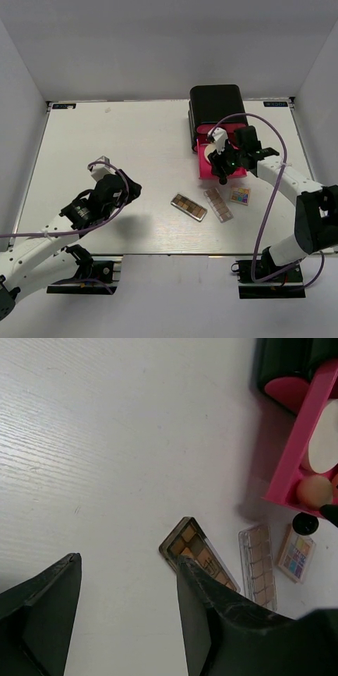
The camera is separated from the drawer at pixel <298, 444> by 0.335 m.
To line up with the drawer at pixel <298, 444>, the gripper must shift right.
